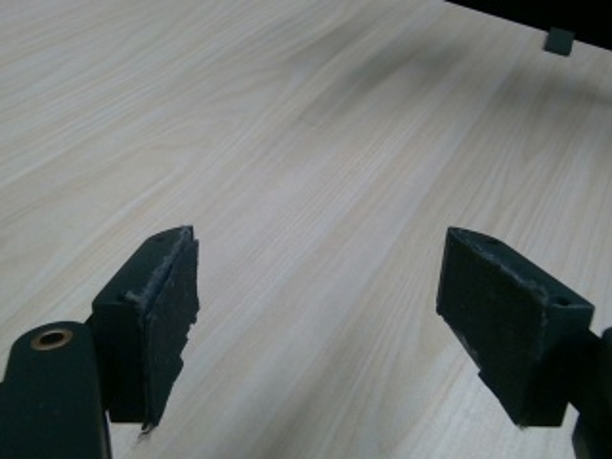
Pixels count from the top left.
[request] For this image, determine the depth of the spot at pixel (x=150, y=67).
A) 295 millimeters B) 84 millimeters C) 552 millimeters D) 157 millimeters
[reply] A) 295 millimeters
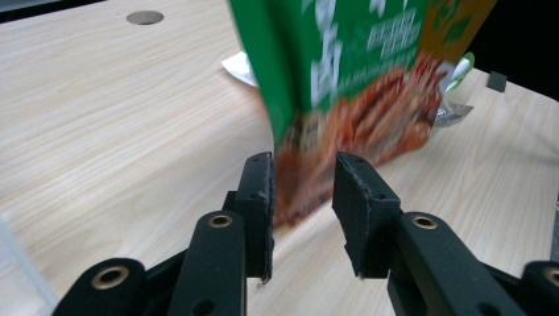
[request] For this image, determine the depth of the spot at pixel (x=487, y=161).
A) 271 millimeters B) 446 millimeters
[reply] A) 271 millimeters
